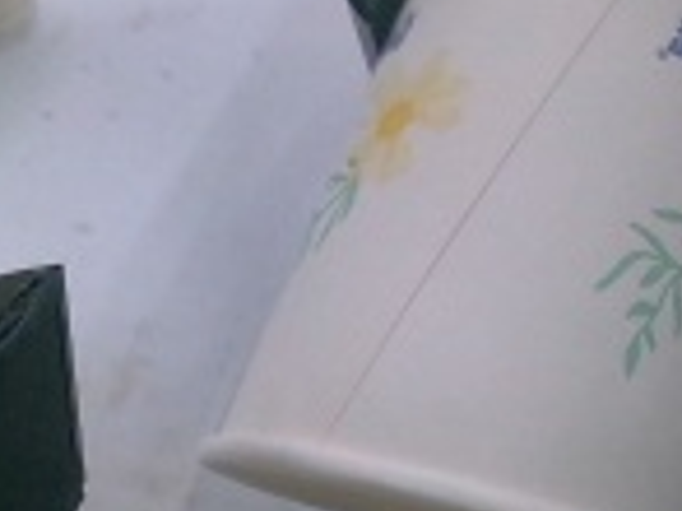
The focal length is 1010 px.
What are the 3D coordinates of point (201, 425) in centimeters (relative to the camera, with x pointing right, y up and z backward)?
(-3.2, -4.0, -23.3)

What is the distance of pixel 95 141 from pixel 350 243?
21.2 cm

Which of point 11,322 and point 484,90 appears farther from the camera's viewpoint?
point 484,90

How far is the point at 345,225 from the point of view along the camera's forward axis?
0.388 ft

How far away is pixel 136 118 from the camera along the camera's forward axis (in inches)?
12.63

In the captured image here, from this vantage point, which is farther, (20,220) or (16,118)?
(16,118)

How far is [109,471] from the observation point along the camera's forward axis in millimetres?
221

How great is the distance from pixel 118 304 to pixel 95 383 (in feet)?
0.089

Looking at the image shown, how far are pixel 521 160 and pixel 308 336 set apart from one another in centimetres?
3.1

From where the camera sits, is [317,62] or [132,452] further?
[317,62]

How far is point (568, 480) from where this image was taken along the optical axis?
0.096 metres

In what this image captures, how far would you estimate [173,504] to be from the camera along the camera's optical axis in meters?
0.216

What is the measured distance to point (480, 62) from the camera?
12.1cm

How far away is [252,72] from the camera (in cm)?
34.6

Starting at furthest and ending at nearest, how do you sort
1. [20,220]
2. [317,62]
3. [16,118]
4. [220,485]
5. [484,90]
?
[317,62]
[16,118]
[20,220]
[220,485]
[484,90]

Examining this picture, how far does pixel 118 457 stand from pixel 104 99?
0.468ft

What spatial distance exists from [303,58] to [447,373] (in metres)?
0.268

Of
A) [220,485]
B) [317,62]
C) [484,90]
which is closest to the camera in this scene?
[484,90]

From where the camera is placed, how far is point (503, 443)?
0.097m

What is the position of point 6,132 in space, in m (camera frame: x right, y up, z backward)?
(-0.101, 0.037, -0.310)

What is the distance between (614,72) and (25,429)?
0.075m

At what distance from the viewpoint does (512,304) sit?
0.104m

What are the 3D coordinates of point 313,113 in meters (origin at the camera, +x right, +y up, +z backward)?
(-0.009, 0.046, -0.331)
